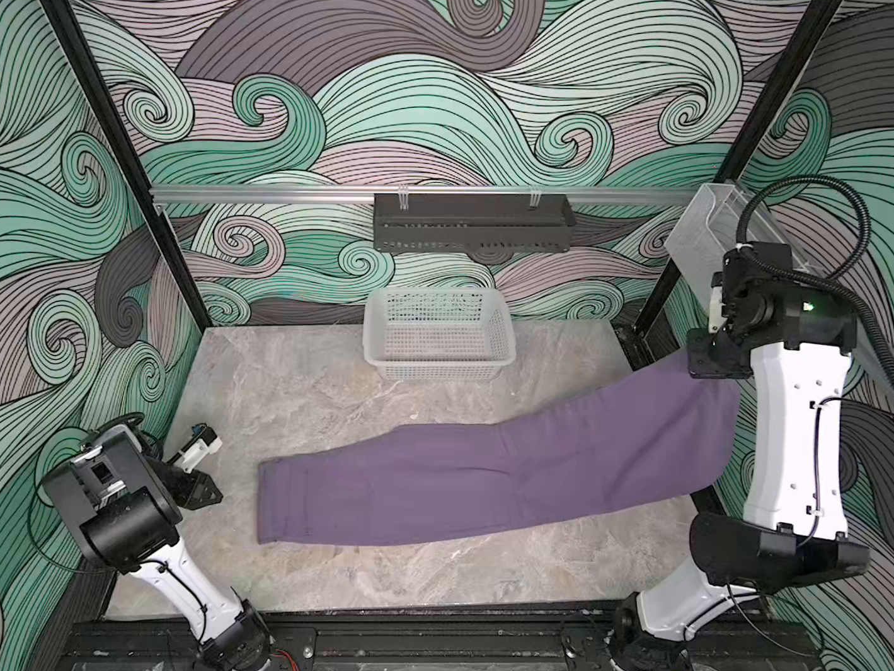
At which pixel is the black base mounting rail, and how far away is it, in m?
(97, 653), 0.759 m
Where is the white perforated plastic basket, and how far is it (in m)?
(407, 333), 1.219 m
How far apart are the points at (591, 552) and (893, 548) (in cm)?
40.7
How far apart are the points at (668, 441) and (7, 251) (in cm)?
106.2
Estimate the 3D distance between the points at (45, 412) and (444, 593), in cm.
72.9
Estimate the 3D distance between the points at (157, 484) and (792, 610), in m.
1.041
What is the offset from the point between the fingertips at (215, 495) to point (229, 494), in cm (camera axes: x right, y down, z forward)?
2.0, 0.2, 2.1
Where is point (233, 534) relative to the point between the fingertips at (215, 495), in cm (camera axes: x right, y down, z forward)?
4.2, 7.0, -1.8
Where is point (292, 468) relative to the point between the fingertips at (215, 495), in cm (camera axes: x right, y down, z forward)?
14.1, -4.5, 4.3
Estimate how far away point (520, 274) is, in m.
1.164
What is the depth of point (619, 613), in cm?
68.4
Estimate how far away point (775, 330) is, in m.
0.444
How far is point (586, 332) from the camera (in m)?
1.221
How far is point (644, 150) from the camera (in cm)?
92.0
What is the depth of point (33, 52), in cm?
70.1
